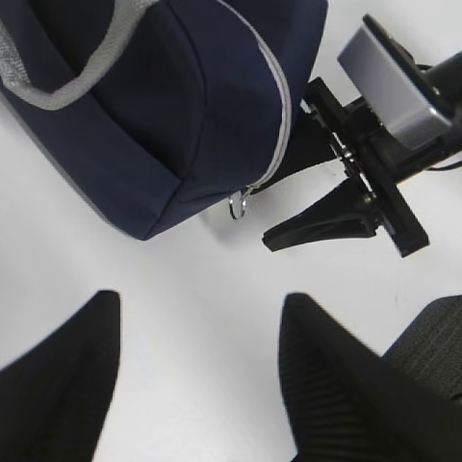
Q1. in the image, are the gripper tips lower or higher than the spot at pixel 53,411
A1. higher

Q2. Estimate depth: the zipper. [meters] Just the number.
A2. 0.231

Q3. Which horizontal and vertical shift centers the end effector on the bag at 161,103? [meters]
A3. left by 0.022; up by 0.042

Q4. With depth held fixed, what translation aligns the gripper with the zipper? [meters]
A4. right by 0.034; up by 0.061

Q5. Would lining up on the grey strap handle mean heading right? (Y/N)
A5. N

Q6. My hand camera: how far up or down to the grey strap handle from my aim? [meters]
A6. up by 0.076

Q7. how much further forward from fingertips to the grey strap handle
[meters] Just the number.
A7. 0.140

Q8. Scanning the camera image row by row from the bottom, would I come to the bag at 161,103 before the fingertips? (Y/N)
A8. N

